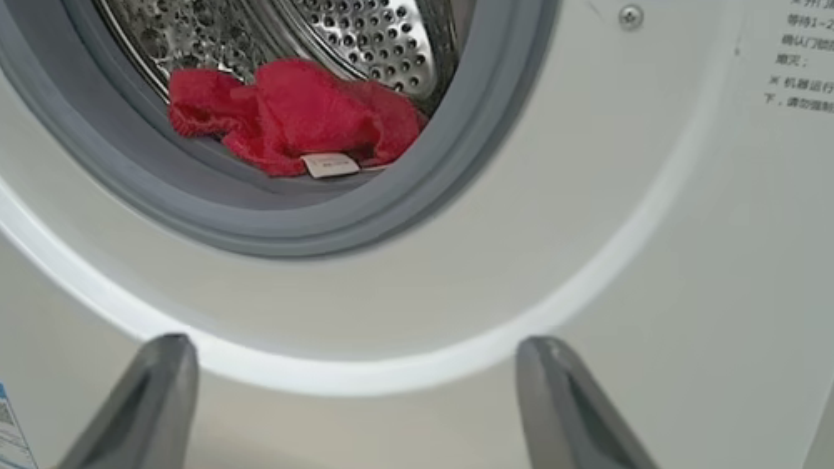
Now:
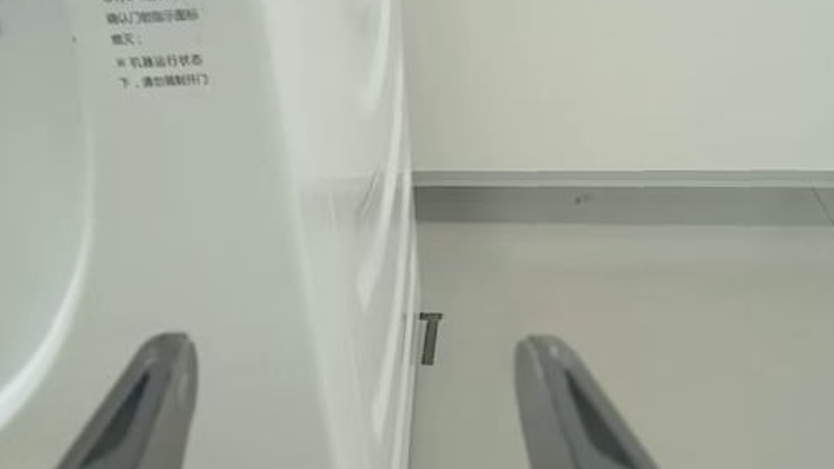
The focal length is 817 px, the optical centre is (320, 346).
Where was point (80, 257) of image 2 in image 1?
[626, 243]
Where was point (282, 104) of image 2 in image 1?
out of view
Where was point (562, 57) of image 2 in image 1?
out of view
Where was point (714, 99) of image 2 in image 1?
out of view
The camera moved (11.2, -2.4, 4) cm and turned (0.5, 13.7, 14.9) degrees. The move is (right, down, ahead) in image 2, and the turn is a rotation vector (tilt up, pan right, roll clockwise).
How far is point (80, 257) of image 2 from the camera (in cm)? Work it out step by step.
In image 1: (626, 243)
Lens distortion: small
With the camera's turn undone = (626, 243) rotated by (-0.5, -13.7, -14.9) degrees = (387, 209)
Shift in x = 387 − 80 = 307 px
Pixels from centre = 387 − 320 = 67 px
Depth = (focal length × move right − pixels from centre × move ahead) ÷ shift = (817 × 11.2 − 67 × 4) ÷ 307 = (9150.4 − 268) ÷ 307 = 8882.4 ÷ 307 = 28.9 cm
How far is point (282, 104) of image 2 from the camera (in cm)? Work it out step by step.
In image 1: out of view, so can't triangulate
Estimated depth ≈ 25.0 cm
